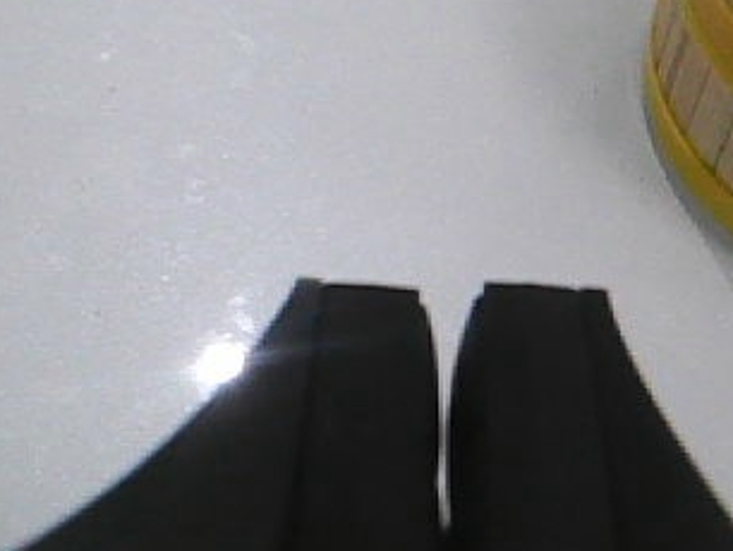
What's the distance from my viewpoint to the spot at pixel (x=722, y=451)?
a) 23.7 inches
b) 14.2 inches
b)
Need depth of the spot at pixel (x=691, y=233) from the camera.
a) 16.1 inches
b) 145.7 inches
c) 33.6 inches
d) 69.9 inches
a)
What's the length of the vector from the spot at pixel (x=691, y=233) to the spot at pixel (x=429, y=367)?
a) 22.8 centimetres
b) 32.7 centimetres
b)
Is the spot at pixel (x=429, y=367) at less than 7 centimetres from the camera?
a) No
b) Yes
a)
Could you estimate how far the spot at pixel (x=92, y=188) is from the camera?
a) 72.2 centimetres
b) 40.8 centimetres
b)
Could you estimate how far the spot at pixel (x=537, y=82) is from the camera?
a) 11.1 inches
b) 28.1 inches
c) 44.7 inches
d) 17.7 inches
d)
